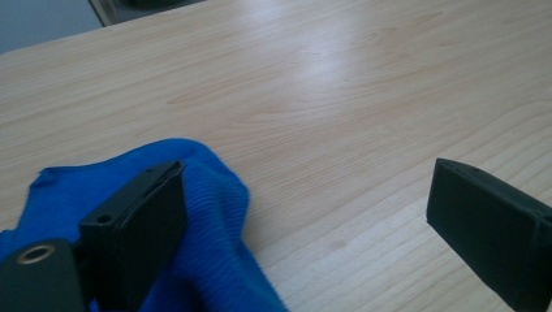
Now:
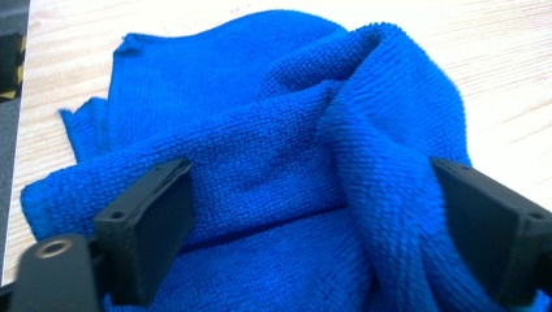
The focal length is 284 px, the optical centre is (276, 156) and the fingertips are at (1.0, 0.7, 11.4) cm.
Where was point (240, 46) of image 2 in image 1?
[134, 170]
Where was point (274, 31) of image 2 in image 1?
[159, 157]
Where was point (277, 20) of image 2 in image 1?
[164, 147]
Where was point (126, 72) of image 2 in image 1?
[39, 202]
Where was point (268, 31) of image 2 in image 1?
[156, 157]
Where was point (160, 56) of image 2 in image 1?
[71, 183]
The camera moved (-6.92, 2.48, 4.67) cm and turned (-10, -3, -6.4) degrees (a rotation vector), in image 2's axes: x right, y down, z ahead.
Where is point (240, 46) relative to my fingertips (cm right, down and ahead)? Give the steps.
In image 1: (134, 170)
Lens distortion: small
With the camera's turn undone = (134, 170) rotated by (10, 3, 6.4) degrees = (153, 106)
Disparity in x = 153 − 240 = -87 px
Pixels from centre = 153 − 276 = -123 px
Depth = (focal length × move right − pixels from centre × move ahead) ÷ disparity = (284 × (-6.92) − (-123) × 4.67) ÷ (-87) = (-1965.28 − (-574.41)) ÷ (-87) = -1390.87 ÷ (-87) = 16.0 cm
Right of the camera = (x − centre x) × depth ÷ focal length = (240 − 276) × 16.0 ÷ 284 = -2.0 cm
Down from the camera = (y − centre y) × depth ÷ focal length = (46 − 156) × 16.0 ÷ 284 = -6.2 cm
From the fingertips = (right, down, depth) − fingertips = (-2.0, -6.2, 16.0) − (1.0, 0.7, 11.4) = (-3.0, -6.9, 4.6) cm
If I closed now, would that point be between the fingertips? no
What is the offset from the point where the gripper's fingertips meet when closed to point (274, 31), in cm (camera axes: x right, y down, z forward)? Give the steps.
In image 1: (159, 157)
Lens distortion: small
With the camera's turn undone = (159, 157) rotated by (10, 3, 6.4) degrees = (177, 95)
Disparity in x = 177 − 274 = -97 px
Pixels from centre = 177 − 276 = -99 px
Depth = (focal length × move right − pixels from centre × move ahead) ÷ disparity = (284 × (-6.92) − (-99) × 4.67) ÷ (-97) = (-1965.28 − (-462.33)) ÷ (-97) = -1502.95 ÷ (-97) = 15.5 cm
Right of the camera = (x − centre x) × depth ÷ focal length = (274 − 276) × 15.5 ÷ 284 = -0.1 cm
Down from the camera = (y − centre y) × depth ÷ focal length = (31 − 156) × 15.5 ÷ 284 = -6.8 cm
From the fingertips = (right, down, depth) − fingertips = (-0.1, -6.8, 15.5) − (1.0, 0.7, 11.4) = (-1.1, -7.5, 4.1) cm
If I closed now, would that point be between the fingertips? no
